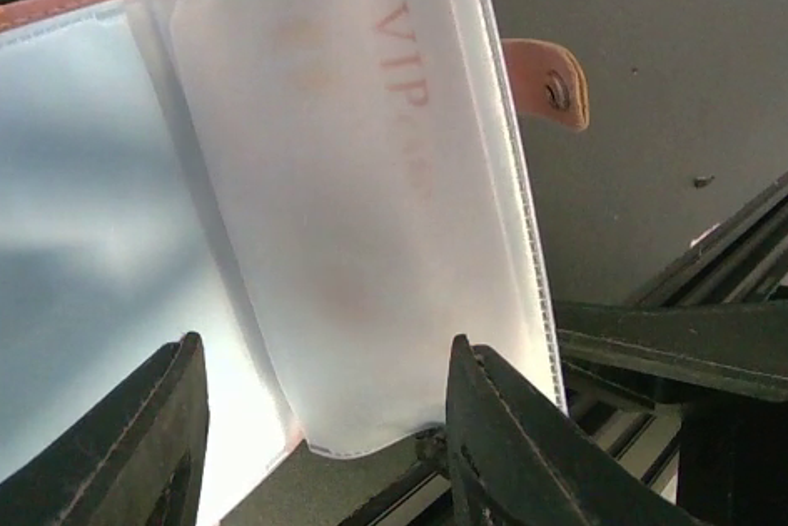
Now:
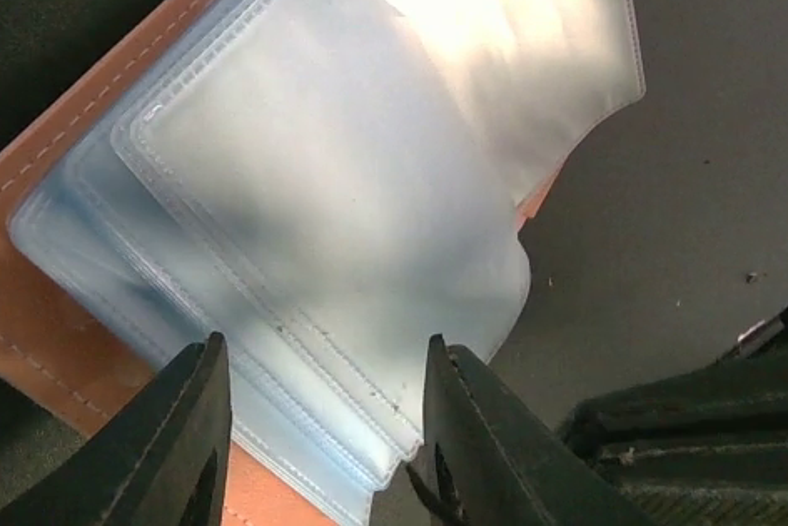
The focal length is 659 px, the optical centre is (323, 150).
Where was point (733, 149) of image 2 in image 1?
[667, 52]
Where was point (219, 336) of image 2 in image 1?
on the gripper
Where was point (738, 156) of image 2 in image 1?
[674, 59]
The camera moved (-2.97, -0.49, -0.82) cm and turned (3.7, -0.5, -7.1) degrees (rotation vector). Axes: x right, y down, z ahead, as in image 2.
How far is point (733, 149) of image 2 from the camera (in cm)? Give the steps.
Match in image 1: (667, 52)
Lens distortion: small
With the camera's turn undone = (667, 52) rotated by (-3.7, 0.5, 7.1) degrees = (679, 138)
Parallax in x = 679 - 733 = -54 px
Pixels from centre = 679 - 323 = 356 px
Depth = (focal length * move right - pixels from centre * move ahead) / parallax = (659 * (-2.97) - 356 * (-0.82)) / (-54) = (-1957.23 - (-291.92)) / (-54) = -1665.31 / (-54) = 30.8 cm
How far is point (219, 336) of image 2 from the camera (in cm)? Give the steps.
Match in image 1: it moves with the camera, so can't triangulate
Depth: about 9.5 cm
